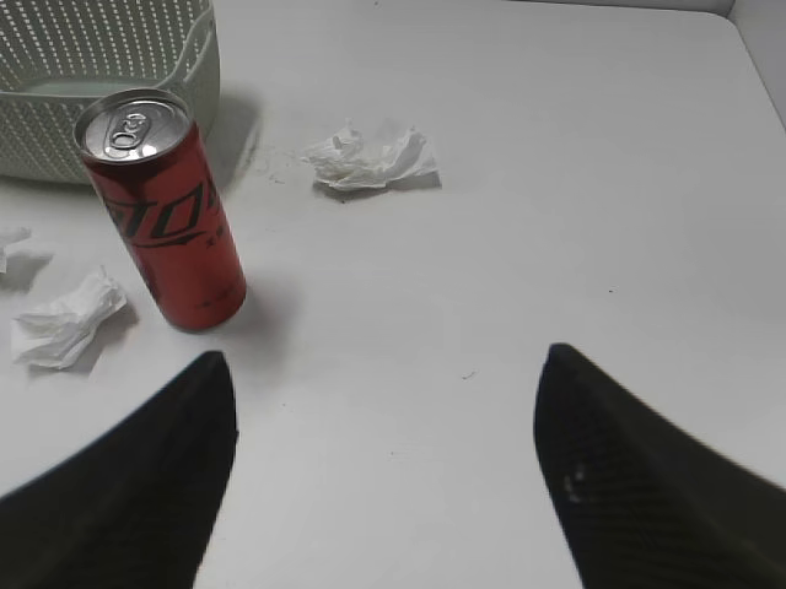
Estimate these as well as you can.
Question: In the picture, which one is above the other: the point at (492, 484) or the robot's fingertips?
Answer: the robot's fingertips

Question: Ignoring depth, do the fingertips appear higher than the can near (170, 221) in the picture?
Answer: no

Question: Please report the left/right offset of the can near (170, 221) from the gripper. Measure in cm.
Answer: left by 10.8

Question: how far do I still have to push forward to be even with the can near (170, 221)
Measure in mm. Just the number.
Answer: 194

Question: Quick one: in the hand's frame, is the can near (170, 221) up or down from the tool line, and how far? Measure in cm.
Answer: down by 3.0

